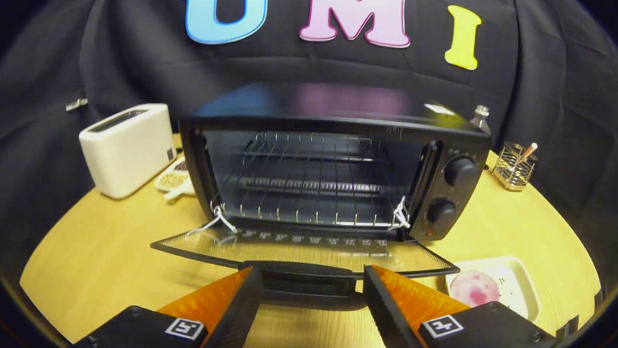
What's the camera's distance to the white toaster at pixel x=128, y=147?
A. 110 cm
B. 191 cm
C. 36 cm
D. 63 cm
C
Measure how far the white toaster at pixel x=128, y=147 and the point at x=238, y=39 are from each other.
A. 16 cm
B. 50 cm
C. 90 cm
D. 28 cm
B
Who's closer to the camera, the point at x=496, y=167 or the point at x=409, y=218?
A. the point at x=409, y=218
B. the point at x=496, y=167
A
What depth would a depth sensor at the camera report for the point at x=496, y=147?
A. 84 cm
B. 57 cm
A
